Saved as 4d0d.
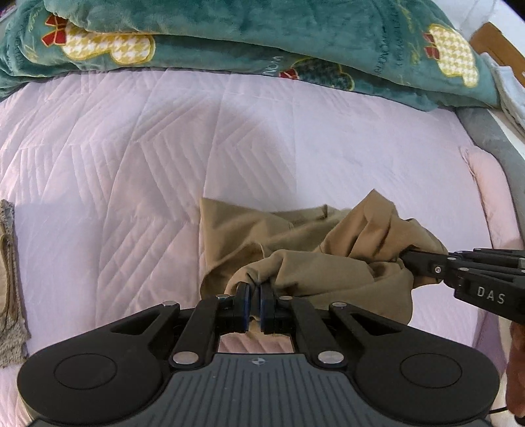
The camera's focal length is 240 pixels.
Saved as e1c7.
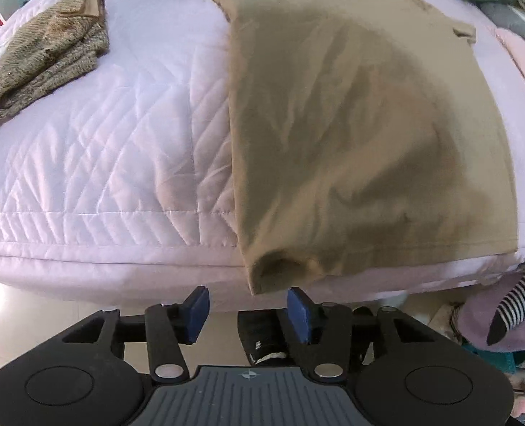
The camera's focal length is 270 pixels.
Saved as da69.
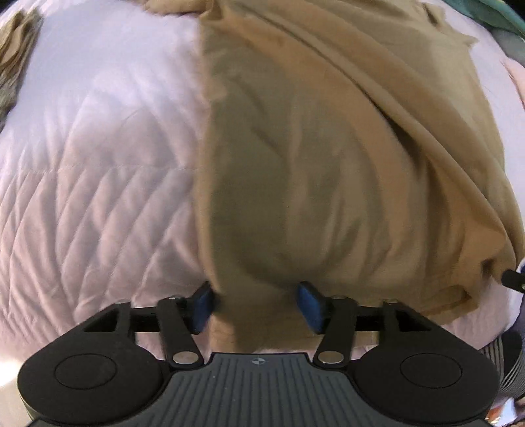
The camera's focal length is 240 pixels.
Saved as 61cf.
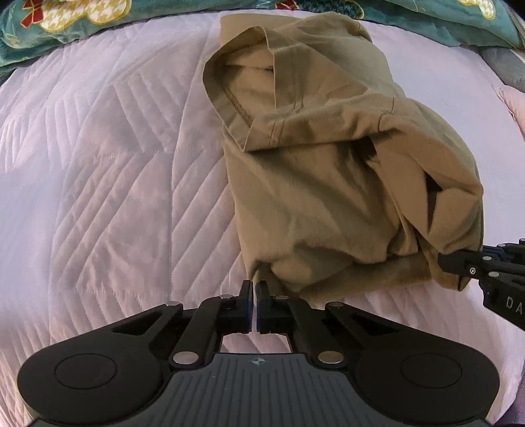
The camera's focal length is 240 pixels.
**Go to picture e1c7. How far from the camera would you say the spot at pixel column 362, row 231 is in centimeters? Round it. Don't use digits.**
Twenty-one centimetres

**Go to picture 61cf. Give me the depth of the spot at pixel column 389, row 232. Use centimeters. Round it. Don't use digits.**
Fifteen centimetres

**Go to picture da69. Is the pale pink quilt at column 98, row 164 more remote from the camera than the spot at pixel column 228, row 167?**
Yes

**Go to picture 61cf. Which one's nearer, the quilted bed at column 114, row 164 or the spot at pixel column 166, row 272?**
The spot at pixel column 166, row 272

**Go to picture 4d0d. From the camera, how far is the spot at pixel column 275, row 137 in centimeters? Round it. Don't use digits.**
Thirty-eight centimetres

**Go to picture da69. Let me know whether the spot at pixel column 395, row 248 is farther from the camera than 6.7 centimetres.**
Yes

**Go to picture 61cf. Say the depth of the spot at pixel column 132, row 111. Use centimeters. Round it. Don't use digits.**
Twenty-two centimetres

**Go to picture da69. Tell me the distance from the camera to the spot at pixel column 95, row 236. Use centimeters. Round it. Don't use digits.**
Fifteen centimetres

